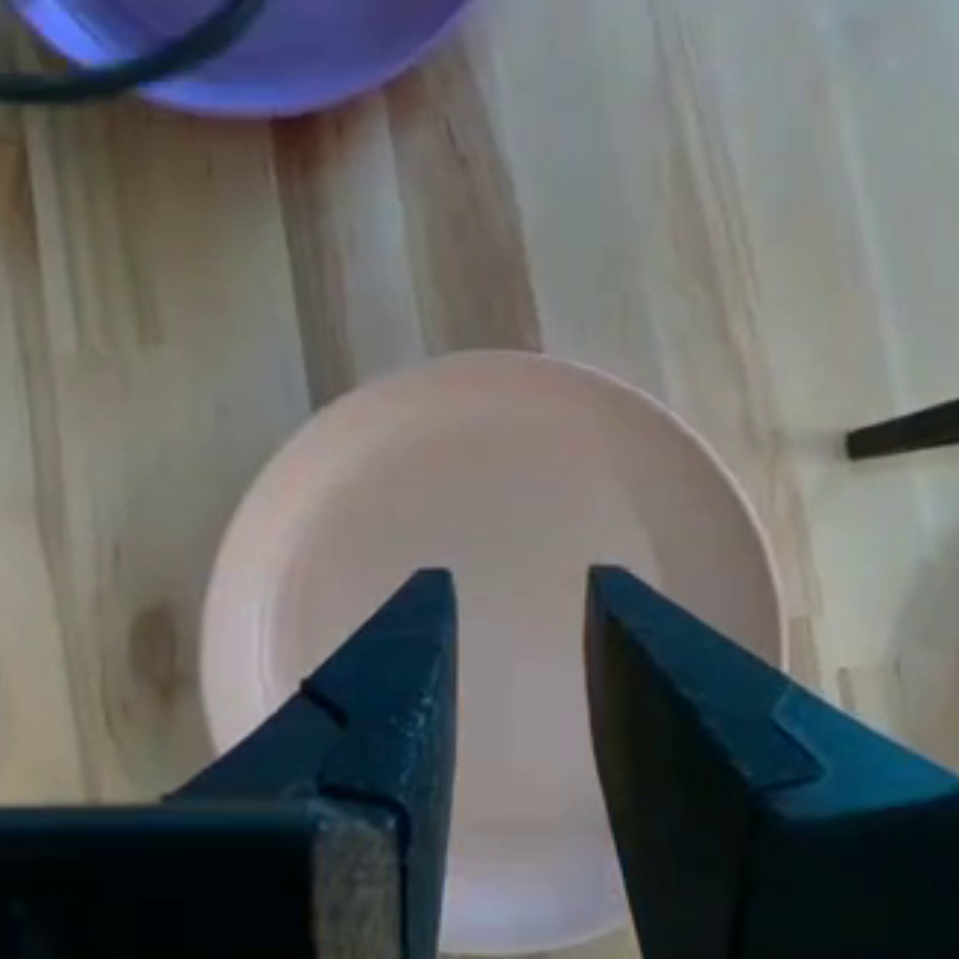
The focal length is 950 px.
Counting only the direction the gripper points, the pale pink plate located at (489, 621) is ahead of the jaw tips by 20.1 centimeters.
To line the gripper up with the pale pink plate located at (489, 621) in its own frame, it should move 0.9 centimeters right and 12.2 centimeters down.
